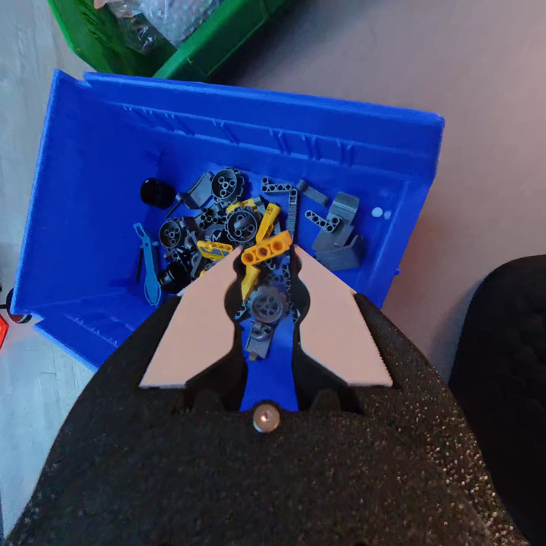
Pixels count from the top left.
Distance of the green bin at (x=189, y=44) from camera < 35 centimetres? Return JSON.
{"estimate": true}

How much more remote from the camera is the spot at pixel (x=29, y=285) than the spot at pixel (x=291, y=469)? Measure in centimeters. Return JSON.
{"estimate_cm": 16.4}

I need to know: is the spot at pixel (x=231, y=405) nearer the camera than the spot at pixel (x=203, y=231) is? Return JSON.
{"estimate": true}

